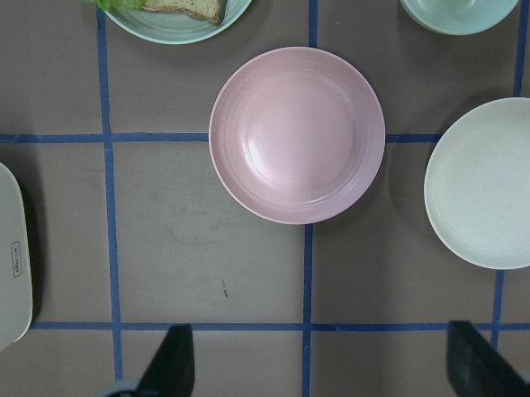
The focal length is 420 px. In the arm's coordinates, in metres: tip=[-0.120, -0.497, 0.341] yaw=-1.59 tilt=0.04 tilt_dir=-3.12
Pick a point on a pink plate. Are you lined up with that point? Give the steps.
Pink plate: at (297, 127)
Going straight down, the gripper lands at: (294, 188)
Offset right in the image ≈ 0.003 m
Offset up in the image ≈ 0.074 m
Image right, in the arm's axes = (cos(yaw), sin(yaw)) = (cos(-1.59), sin(-1.59)) = (-0.019, -1.000)
Image up, in the arm's axes = (-sin(yaw), cos(yaw)) = (1.000, -0.019)
Move = offset right · image right + offset up · image up = 0.003 · (-0.019, -1.000) + 0.074 · (1.000, -0.019) = (0.074, -0.004) m
Target = tip + move = (-0.120, -0.497) + (0.074, -0.004) = (-0.046, -0.501) m
Length of the move = √(0.074² + (-0.004)²) = 0.074 m
Lined up (within 0.02 m)? 0.074 ≥ 0.02, so no
